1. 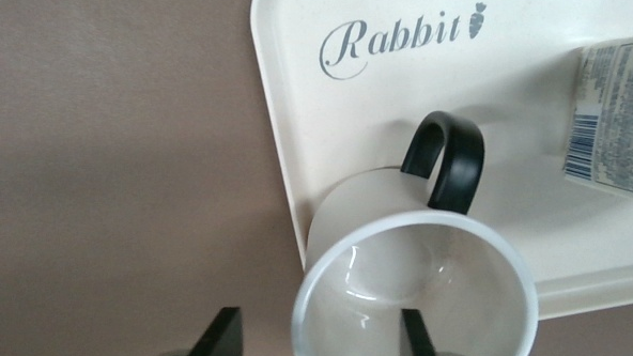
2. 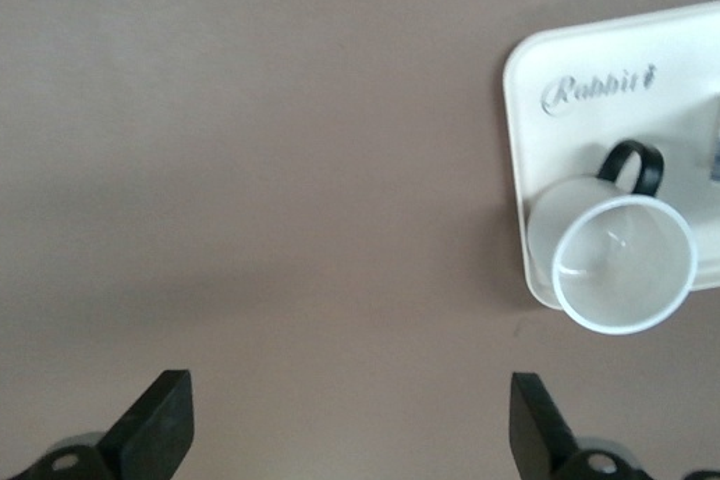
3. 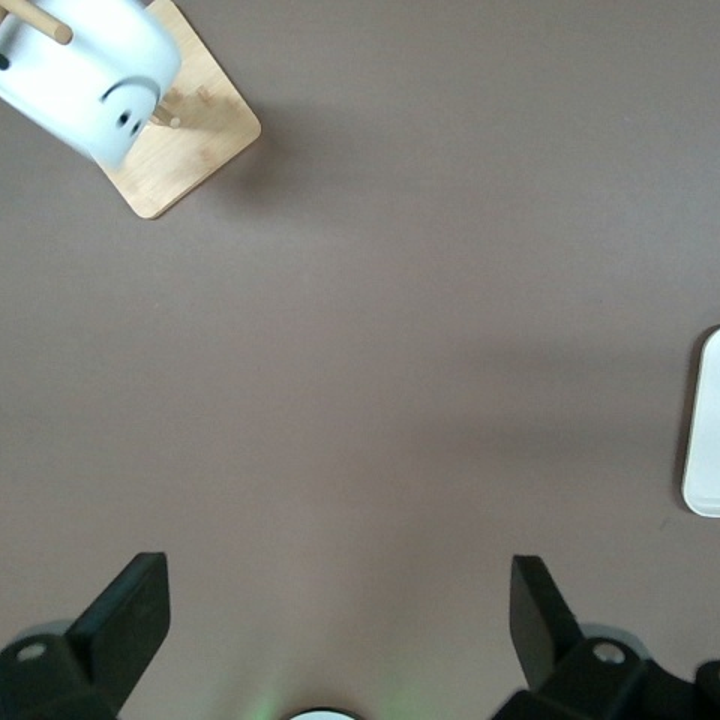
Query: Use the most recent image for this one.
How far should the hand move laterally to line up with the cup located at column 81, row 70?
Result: 15.4 cm left.
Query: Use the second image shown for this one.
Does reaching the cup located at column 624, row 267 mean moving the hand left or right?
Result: Right.
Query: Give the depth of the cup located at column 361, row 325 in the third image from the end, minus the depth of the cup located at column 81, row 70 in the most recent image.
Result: -9.4 cm.
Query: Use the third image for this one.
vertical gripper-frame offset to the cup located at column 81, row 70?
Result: 21.3 cm up.
